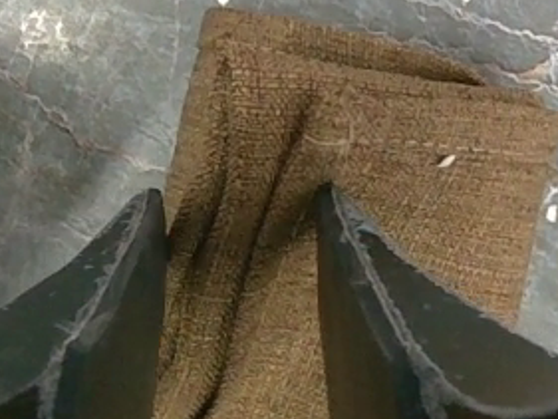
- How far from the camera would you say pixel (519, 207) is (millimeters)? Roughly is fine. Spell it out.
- one hundred seventy-nine millimetres
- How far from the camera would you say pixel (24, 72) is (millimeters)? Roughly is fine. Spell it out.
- one hundred ninety millimetres
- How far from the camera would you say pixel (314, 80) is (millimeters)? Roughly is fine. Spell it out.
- one hundred sixty-nine millimetres
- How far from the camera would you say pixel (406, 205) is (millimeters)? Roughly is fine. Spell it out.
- one hundred sixty-seven millimetres
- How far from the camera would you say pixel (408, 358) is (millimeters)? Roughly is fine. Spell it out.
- eighty-one millimetres
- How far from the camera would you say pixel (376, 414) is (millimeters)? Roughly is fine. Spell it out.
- seventy-one millimetres
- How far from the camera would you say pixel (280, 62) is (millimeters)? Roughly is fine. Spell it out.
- one hundred seventy-one millimetres
